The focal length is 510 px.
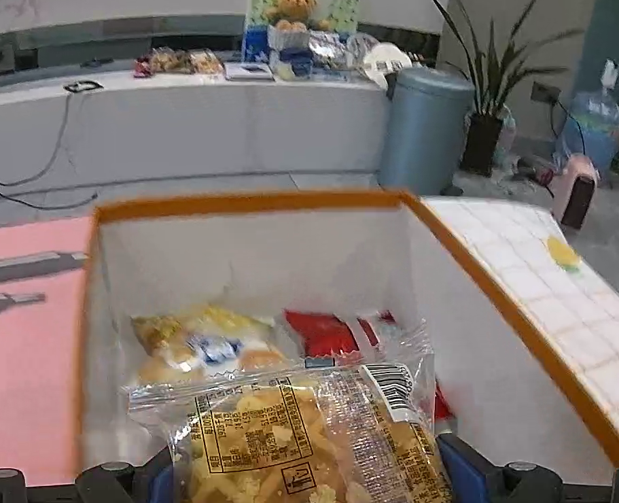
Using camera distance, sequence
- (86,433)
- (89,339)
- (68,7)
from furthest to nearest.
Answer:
(68,7)
(89,339)
(86,433)

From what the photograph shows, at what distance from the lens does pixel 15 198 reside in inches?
53.03

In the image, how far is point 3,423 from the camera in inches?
10.66

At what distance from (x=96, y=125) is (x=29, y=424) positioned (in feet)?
4.035

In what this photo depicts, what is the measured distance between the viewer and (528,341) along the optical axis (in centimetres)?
23.2

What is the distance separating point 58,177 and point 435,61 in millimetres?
1364

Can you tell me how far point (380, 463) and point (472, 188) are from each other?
1.703 meters

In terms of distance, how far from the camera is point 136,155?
4.643 feet

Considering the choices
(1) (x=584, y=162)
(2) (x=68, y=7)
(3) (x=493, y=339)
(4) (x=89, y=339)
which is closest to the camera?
(4) (x=89, y=339)

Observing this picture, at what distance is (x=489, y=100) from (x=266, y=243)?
5.496ft

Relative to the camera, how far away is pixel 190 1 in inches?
57.30

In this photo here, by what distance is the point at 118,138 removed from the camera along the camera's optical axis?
137.0cm

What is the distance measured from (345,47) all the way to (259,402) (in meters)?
1.622

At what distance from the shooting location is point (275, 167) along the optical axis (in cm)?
156.9

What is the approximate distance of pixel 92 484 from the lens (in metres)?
0.083

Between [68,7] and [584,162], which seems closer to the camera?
[68,7]

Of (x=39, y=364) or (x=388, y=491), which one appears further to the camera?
(x=39, y=364)

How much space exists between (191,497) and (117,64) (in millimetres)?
1670

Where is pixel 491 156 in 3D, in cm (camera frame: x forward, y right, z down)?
(180.8, 67.4, -36.9)

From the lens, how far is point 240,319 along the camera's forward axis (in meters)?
0.324

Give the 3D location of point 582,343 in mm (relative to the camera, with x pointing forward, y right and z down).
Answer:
(400, 242, 75)

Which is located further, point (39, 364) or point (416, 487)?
point (39, 364)

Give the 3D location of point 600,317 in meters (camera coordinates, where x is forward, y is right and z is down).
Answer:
(0.441, 0.286, 0.057)
